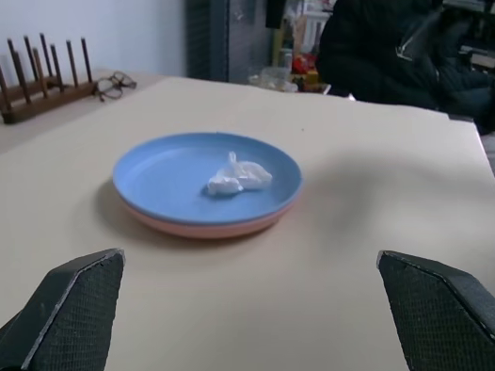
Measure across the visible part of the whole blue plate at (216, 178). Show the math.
Physical span ≈ 18.7 cm
Edge pixels: (113, 178), (301, 178)
Apparent span = 301 - 113 = 188 px
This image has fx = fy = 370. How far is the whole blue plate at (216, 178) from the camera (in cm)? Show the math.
Depth = focal length · physical span / apparent span = 370 · 18.7 / 188 = 36.8 cm
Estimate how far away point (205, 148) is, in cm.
43.7
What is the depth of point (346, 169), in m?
0.456
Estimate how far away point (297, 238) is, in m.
0.333
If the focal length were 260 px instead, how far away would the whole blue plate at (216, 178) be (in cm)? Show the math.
Depth = focal length · physical span / apparent span = 260 · 18.7 / 188 = 25.9 cm
